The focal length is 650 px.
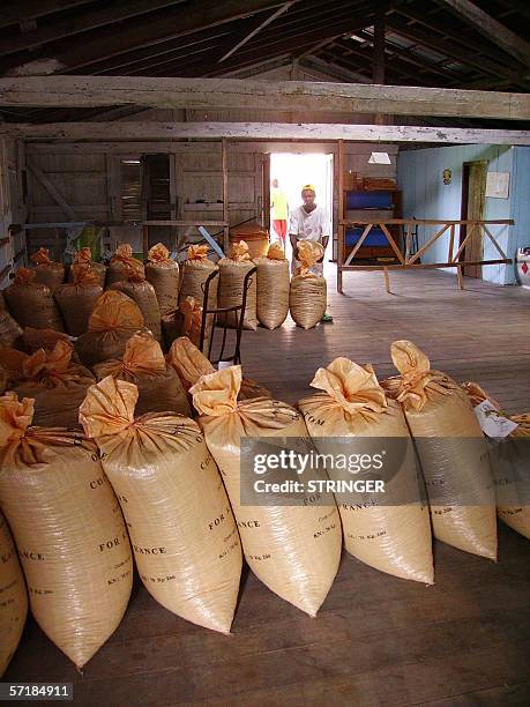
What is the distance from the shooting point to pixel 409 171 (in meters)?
12.4

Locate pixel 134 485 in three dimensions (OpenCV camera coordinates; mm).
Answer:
(-352, 357, 1763)

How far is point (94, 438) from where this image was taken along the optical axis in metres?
1.85

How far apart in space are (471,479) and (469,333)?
13.7ft

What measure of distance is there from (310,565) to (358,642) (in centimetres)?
25

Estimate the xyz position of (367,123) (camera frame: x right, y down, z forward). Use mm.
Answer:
(1875, -4204, 11930)

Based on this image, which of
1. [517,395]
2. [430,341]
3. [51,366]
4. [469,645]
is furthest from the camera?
[430,341]

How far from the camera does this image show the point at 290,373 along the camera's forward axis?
4730mm

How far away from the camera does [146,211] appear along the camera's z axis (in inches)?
442

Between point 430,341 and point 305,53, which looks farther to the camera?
point 305,53

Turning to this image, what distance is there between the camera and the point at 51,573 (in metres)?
1.77

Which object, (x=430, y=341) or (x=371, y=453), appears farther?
(x=430, y=341)

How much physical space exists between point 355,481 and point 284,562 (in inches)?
12.9

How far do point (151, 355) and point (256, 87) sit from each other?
3.36m

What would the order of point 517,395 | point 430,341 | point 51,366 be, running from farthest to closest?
point 430,341 → point 517,395 → point 51,366

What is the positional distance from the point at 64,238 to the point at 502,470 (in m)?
10.1

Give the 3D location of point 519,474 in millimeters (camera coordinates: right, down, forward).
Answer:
(926, 440, 2383)

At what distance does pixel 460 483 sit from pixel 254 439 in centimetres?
77

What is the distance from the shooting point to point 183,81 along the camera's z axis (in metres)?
4.86

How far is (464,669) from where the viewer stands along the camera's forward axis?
1.69 metres

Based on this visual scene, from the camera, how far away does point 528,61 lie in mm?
7414

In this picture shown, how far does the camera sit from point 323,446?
2031mm

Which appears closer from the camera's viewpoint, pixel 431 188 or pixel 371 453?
pixel 371 453
